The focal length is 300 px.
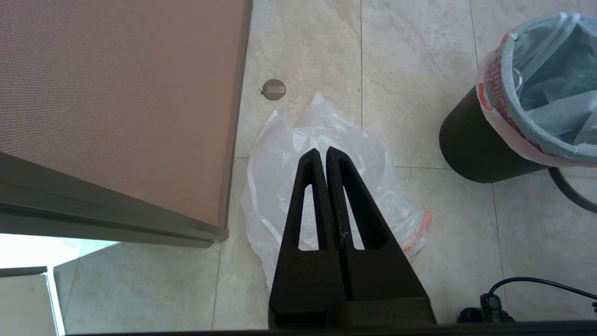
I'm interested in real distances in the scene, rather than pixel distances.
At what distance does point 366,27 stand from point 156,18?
70.7cm

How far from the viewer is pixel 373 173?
64.7 centimetres

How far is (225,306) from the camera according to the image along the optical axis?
2.044ft

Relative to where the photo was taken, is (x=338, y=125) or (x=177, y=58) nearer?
(x=177, y=58)

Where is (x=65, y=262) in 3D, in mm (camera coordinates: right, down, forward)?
(-490, 193, 640)

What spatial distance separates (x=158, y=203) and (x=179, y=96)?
138mm

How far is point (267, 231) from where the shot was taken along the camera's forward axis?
543mm

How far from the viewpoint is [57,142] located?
0.19m

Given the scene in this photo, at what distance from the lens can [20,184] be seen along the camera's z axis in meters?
0.17

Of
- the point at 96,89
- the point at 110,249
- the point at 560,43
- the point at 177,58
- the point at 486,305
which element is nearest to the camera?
the point at 96,89

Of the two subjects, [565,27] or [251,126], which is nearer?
[565,27]

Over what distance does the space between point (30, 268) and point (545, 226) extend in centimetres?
110.7

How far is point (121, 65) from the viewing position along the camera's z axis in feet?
0.84

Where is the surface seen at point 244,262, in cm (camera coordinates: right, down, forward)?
(-11.6, 19.6, 65.0)

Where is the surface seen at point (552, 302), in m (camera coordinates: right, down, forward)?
(0.545, 0.283, 0.655)

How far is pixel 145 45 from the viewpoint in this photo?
29.1cm

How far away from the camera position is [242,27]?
745 mm

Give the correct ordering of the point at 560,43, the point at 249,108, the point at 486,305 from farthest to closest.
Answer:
the point at 249,108 > the point at 560,43 > the point at 486,305

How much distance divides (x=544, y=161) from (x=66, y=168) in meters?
0.62

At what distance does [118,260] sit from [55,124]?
21.83 inches

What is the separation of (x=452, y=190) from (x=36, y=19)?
759 mm

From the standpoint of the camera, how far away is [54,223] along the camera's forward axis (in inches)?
9.13

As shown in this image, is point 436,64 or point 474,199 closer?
point 474,199
